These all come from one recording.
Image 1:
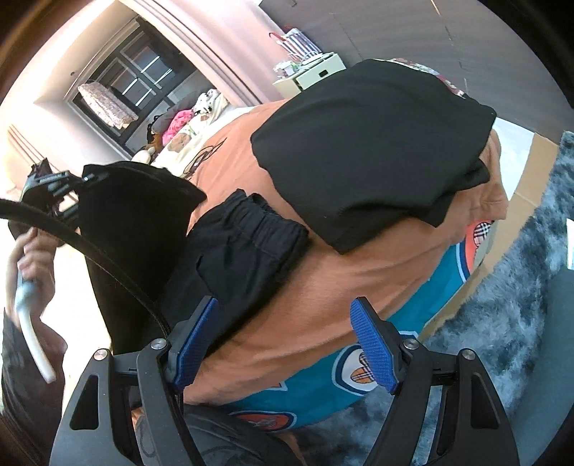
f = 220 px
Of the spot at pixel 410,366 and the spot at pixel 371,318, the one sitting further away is the spot at pixel 371,318.
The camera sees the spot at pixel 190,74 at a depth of 1.8m.
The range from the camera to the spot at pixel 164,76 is 1.7m.
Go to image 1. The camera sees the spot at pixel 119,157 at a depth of 1.4m.
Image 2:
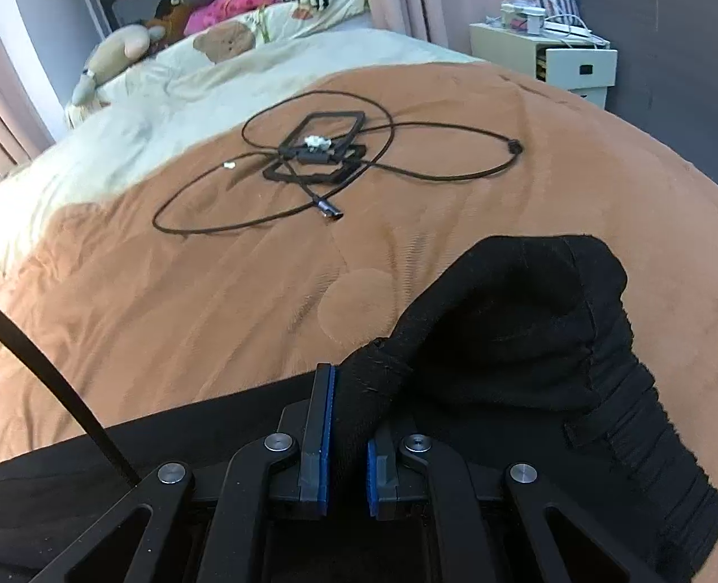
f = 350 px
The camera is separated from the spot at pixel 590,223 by 0.2m.
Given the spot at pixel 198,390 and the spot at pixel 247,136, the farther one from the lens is the spot at pixel 247,136.
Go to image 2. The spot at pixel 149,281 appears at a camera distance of 0.3m.
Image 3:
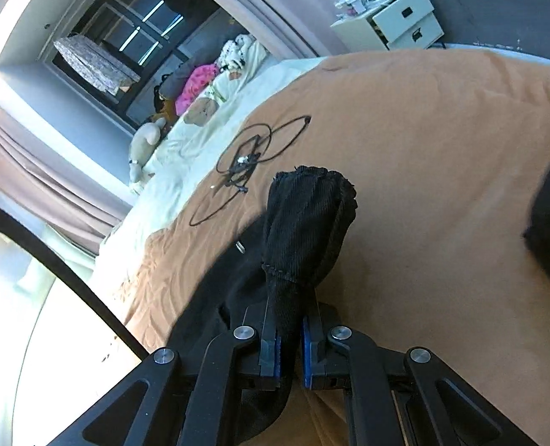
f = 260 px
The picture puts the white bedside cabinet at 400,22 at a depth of 0.8m.
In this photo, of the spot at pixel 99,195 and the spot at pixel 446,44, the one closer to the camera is the spot at pixel 446,44.
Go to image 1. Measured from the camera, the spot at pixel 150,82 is 1.7m away.
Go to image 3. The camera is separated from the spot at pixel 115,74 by 1.3m.
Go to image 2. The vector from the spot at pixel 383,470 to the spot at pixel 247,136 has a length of 0.5m.
